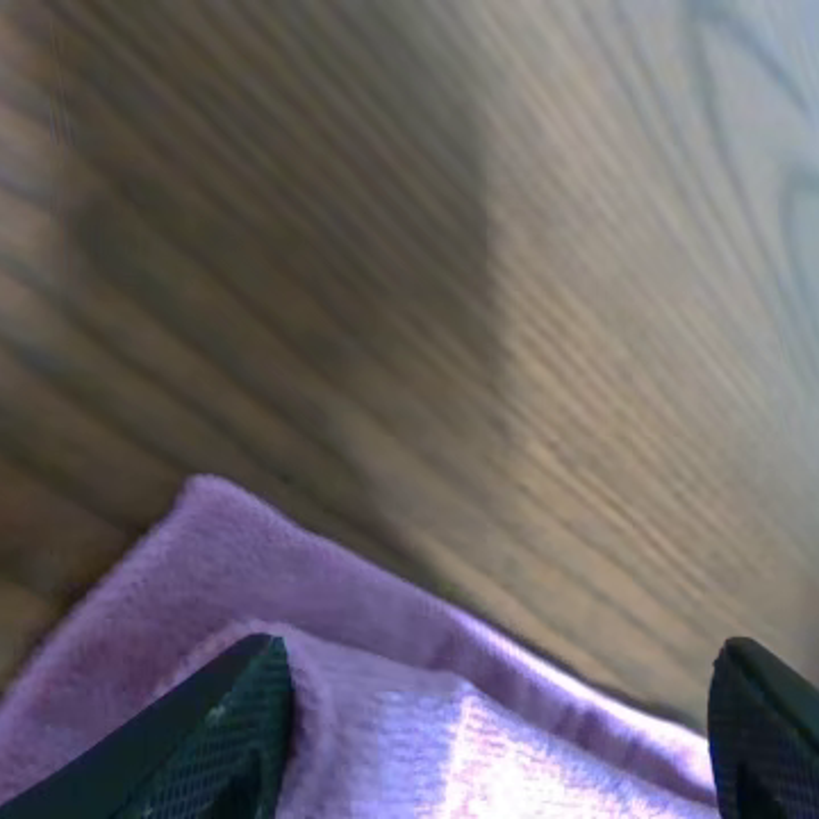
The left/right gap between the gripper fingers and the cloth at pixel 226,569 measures 0.050 m to the left.
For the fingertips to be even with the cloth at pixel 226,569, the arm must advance 0.042 m.
